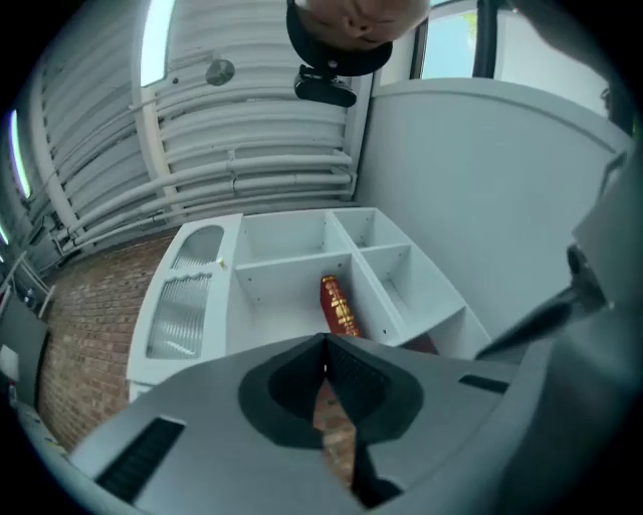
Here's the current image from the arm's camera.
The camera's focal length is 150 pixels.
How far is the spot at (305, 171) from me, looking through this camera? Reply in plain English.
Relative to the camera, the spot at (305, 171) sits at a depth of 1.100 meters.
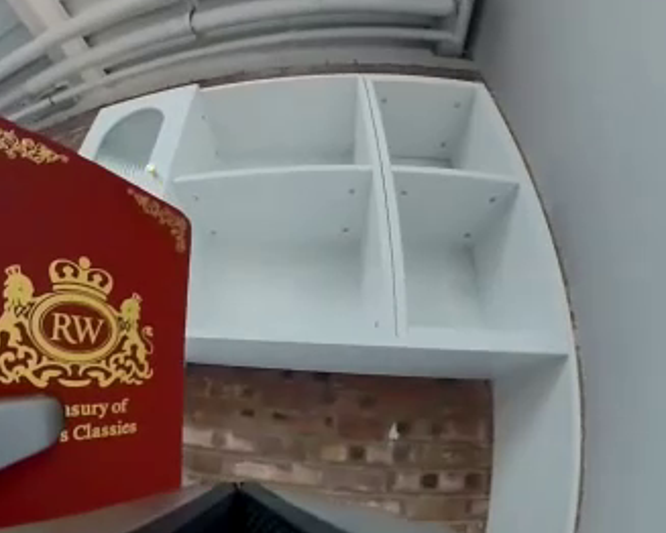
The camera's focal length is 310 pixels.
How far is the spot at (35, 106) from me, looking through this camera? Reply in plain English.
Relative to the camera, the spot at (35, 106) sits at a depth of 1.089 meters.
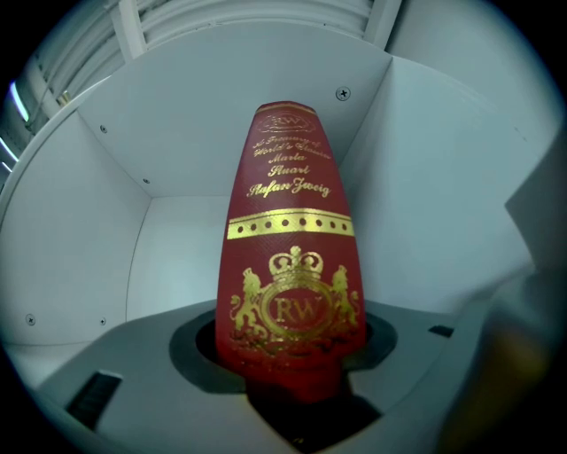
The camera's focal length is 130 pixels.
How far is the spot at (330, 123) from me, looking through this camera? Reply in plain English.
Relative to the camera, the spot at (330, 123) sits at a depth of 0.121 meters.
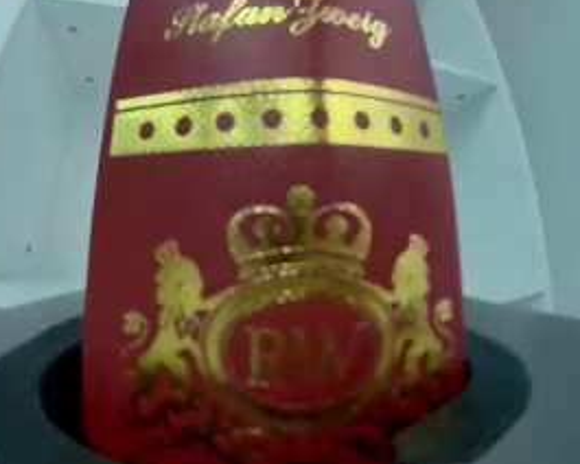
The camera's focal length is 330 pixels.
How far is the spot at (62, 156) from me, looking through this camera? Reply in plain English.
Relative to the camera, the spot at (62, 156) sits at a depth of 0.432 meters.
